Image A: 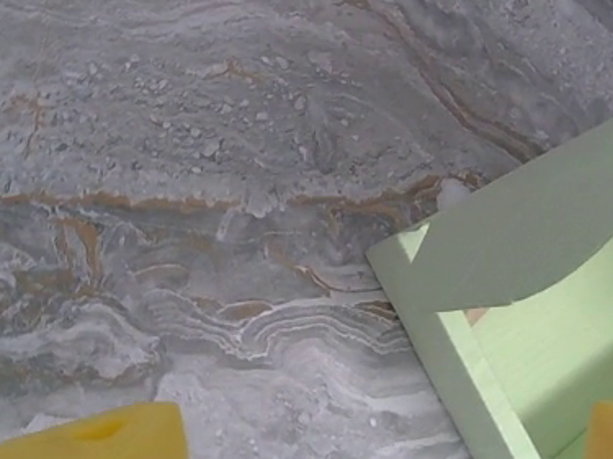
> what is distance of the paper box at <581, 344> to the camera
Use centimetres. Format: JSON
{"answer_cm": 25.8}
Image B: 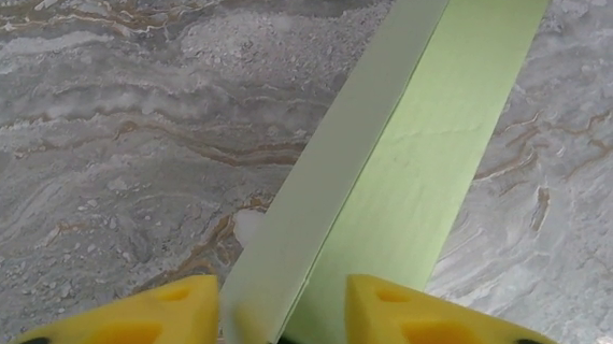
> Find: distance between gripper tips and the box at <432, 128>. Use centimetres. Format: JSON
{"answer_cm": 6.7}
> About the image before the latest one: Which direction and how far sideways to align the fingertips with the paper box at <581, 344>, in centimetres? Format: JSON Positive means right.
{"right_cm": 8.0}
